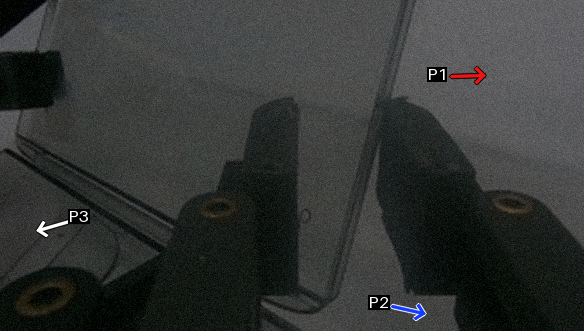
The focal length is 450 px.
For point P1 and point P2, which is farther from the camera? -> point P1
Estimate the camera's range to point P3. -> 22.6 centimetres
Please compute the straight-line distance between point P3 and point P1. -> 22.0 centimetres
